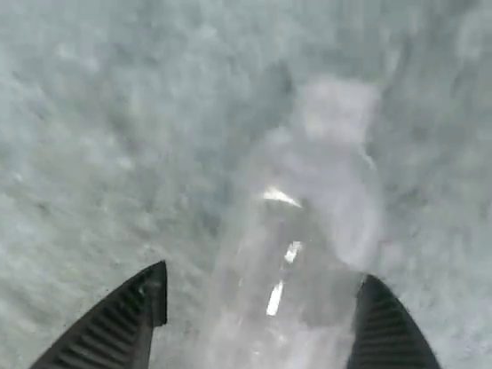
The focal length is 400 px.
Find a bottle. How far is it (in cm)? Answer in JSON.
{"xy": [303, 225], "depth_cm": 13.4}
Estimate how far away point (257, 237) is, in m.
0.14
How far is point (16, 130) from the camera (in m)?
0.12
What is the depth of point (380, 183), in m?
0.13
